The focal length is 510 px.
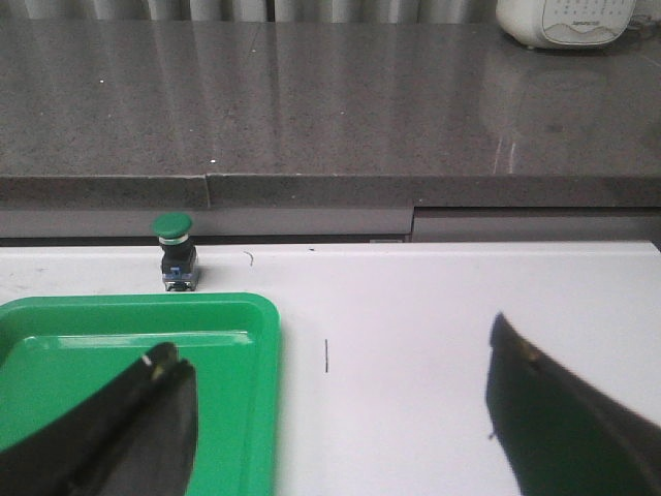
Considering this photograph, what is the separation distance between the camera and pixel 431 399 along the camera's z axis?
422mm

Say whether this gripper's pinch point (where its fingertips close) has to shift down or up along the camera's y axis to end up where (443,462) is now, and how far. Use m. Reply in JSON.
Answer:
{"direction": "down", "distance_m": 0.135}

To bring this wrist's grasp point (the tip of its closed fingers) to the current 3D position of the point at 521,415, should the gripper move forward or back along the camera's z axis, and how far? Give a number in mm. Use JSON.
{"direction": "back", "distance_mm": 19}

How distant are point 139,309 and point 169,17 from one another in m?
0.793

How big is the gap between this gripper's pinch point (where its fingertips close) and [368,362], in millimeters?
347

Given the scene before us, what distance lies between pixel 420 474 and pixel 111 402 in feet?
1.102

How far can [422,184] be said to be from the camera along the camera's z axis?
54.3 cm

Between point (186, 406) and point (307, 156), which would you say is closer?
point (186, 406)

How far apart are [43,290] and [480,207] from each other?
0.474 metres

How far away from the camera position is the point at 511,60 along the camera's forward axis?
85.6 cm

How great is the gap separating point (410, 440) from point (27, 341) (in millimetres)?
347

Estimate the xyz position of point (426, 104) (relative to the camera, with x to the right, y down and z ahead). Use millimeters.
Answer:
(134, -179, 695)

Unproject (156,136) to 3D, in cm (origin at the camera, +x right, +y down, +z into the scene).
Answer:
(-20.0, -11.6, 59.9)

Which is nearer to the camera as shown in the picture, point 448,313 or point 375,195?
point 448,313

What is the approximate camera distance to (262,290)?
0.525 metres

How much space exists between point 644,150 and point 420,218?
10.64 inches

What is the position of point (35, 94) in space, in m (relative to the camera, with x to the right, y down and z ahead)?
(-0.395, -0.191, 0.694)

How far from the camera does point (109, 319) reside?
467mm

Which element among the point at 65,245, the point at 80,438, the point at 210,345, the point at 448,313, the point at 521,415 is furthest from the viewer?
the point at 65,245

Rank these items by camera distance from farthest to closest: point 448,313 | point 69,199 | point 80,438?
point 69,199, point 448,313, point 80,438

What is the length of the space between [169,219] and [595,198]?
450mm

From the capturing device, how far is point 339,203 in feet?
1.817

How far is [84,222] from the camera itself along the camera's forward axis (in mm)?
570

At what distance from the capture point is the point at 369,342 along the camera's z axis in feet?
1.542

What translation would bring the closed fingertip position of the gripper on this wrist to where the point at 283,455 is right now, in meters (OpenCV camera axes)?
(-0.036, 0.131, 0.264)

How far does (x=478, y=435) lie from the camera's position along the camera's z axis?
0.397m
